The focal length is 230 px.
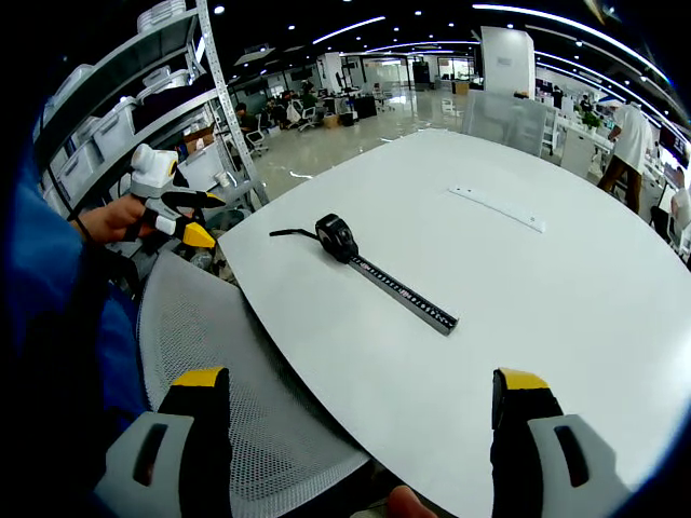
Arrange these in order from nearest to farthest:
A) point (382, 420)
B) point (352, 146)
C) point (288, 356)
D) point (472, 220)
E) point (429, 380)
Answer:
1. point (382, 420)
2. point (429, 380)
3. point (288, 356)
4. point (472, 220)
5. point (352, 146)

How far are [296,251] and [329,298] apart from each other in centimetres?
16.5

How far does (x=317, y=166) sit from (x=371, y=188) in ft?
8.375

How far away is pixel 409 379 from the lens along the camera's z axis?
287 millimetres

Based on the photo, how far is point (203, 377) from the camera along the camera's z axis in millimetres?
75

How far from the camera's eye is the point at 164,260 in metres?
0.303

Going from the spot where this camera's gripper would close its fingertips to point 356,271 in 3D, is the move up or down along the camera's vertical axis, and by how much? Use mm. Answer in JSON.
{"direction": "up", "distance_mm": 49}

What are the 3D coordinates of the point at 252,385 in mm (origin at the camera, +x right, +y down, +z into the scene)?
(-139, 166, 262)

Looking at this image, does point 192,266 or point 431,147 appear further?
point 431,147

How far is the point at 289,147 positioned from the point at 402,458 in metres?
4.672

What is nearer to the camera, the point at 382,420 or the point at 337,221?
the point at 382,420

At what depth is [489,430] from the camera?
0.677 ft

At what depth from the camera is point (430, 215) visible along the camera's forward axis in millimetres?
518

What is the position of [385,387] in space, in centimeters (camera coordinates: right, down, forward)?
(4.5, 17.1, 28.5)

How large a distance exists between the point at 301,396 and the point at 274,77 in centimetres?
704.6

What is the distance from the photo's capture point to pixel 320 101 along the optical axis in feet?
13.858

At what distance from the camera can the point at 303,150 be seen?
139.14 inches

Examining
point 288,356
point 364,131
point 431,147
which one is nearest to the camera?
point 288,356

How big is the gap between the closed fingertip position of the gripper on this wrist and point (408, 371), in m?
0.206

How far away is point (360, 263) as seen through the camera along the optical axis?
17.34 inches

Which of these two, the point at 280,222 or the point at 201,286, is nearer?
the point at 201,286

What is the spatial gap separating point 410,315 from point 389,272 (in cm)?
10.0

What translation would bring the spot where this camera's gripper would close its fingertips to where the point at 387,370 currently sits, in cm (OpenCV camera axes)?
(4.4, 9.0, 17.7)

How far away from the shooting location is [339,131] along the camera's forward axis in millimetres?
3995

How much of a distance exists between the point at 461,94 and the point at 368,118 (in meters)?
2.954

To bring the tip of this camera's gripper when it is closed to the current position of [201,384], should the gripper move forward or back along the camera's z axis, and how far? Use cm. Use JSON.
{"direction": "back", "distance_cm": 5.6}

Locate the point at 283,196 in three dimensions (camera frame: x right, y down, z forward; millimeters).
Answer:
(-238, -231, 730)
